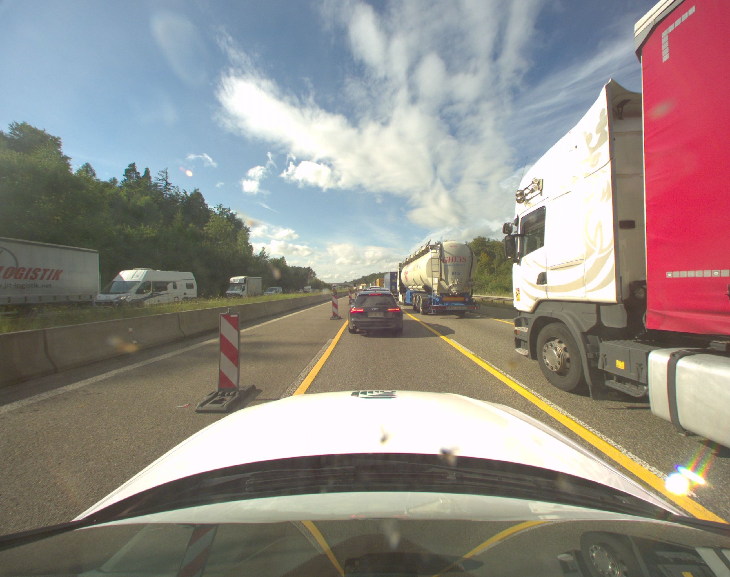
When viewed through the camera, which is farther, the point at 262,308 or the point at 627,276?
the point at 262,308

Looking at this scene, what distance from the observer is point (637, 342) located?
3129mm

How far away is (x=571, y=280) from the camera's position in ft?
12.1

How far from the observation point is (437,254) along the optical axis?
43.0ft

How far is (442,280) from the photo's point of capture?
13.0 metres

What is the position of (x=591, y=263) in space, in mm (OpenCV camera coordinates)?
(2689, -275, 3316)

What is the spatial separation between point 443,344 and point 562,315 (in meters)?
3.71

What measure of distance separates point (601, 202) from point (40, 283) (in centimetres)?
2318

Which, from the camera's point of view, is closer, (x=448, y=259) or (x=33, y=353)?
(x=33, y=353)

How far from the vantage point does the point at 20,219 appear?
20889mm

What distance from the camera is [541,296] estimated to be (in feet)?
14.2

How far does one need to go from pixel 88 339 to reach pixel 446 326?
10083mm

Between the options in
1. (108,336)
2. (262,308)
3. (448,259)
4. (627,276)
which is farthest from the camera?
(262,308)

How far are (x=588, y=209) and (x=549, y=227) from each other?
2.46 feet

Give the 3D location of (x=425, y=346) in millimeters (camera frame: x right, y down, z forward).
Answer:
(1430, 1525, 7071)

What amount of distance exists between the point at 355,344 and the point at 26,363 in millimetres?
6605

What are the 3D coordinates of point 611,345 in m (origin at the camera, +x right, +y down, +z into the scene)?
(2.82, 0.68, 3.20)

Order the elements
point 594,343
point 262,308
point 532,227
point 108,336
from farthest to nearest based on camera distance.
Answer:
1. point 262,308
2. point 108,336
3. point 532,227
4. point 594,343

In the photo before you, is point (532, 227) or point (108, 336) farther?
point (108, 336)

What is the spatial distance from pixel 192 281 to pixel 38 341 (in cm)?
1699

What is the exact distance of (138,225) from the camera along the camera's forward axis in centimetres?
4640

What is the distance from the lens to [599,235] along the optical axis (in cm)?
322

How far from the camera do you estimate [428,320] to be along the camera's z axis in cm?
1269
